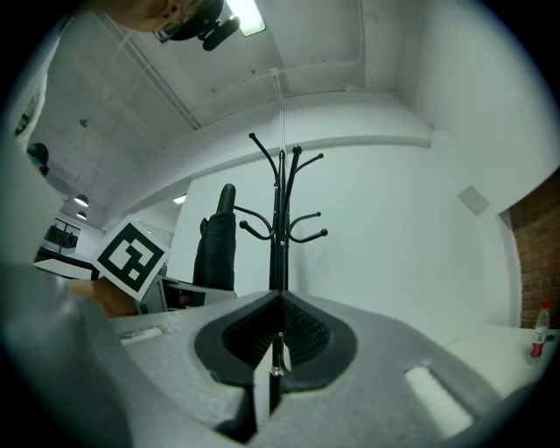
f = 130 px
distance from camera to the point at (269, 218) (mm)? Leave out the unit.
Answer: 818
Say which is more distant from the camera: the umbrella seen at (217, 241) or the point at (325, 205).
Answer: point at (325, 205)
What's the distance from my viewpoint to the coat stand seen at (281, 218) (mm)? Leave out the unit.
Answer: 398
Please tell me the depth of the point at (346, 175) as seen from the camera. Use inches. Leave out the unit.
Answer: 31.2
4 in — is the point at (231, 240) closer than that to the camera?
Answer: Nope.
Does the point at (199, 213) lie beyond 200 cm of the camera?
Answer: Nope.
